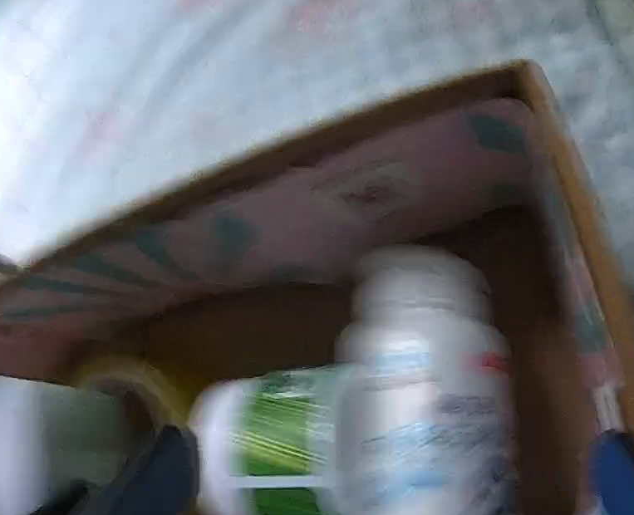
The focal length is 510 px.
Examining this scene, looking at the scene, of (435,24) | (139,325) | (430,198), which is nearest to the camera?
(430,198)

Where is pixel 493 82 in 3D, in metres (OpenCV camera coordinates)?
(0.045, -0.047, 0.123)

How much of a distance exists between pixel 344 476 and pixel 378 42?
0.212m

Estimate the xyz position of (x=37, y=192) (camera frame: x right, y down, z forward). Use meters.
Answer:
(-0.222, -0.054, 0.359)

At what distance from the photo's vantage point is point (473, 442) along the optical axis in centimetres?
15.2

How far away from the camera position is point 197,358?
0.255m

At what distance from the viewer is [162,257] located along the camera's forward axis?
19.4 centimetres

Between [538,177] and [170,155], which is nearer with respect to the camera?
[538,177]

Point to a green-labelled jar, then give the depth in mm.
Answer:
[265, 458], 160 mm

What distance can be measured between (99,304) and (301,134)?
0.153 meters

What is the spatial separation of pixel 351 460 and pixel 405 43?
20.2 cm

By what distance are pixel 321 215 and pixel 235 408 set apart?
0.245 feet

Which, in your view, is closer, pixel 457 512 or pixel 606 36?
pixel 457 512

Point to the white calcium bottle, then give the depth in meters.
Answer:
(431,434), 0.156 meters

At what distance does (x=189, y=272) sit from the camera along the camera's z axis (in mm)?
212

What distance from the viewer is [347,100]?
254 millimetres

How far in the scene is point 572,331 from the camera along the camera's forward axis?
0.584 feet

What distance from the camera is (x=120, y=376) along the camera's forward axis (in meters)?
0.231

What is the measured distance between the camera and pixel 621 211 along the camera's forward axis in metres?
0.182
